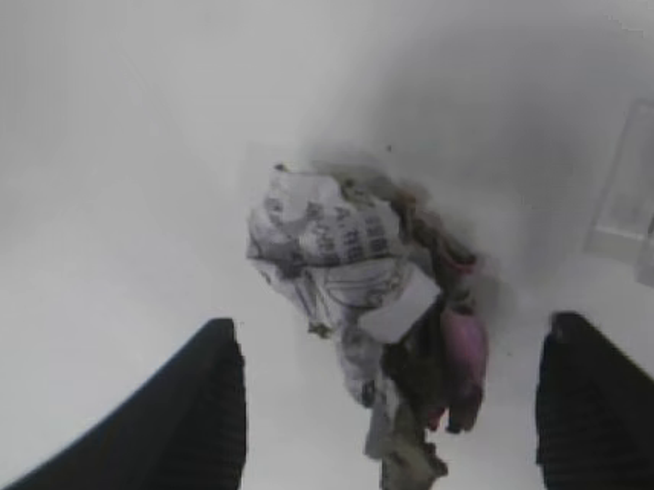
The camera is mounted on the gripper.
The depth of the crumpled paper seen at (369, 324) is 120 mm.
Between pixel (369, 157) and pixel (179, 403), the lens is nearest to pixel (179, 403).
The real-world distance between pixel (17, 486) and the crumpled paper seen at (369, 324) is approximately 56 mm.
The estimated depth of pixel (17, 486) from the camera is 79 mm.
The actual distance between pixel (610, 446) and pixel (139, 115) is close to 99 mm.
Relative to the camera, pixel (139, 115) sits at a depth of 142 mm.
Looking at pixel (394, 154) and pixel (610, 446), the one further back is pixel (394, 154).
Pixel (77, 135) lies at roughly 147 mm from the camera.
